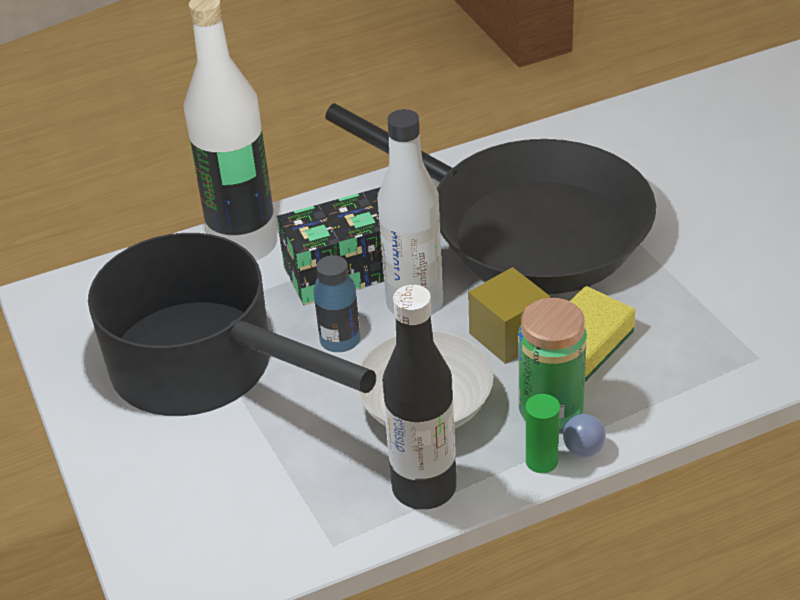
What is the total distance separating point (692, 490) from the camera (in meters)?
2.451

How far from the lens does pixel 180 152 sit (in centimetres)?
326.3

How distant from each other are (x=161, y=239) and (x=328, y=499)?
1.100ft

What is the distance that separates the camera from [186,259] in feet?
4.886

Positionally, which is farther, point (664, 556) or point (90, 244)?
point (90, 244)

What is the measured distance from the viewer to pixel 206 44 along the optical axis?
1419 millimetres

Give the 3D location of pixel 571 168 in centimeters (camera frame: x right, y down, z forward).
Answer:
(19.5, -14.9, 164.0)

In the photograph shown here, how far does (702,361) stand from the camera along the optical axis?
1427 millimetres

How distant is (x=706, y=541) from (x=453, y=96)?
1.381m

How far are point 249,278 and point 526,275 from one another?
28.1 centimetres

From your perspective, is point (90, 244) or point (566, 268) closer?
point (566, 268)

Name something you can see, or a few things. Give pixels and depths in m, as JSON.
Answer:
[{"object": "bottle", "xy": [409, 215], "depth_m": 1.403}, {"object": "cube", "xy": [501, 312], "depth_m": 1.411}]

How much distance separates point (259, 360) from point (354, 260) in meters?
0.157

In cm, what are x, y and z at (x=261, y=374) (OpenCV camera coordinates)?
(-13.8, 7.4, 144.2)

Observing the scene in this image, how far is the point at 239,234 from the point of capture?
61.02 inches

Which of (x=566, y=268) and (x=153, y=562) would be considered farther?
(x=566, y=268)

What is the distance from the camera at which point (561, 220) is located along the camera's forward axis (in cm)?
159.6

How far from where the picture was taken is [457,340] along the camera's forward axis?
141.2 centimetres
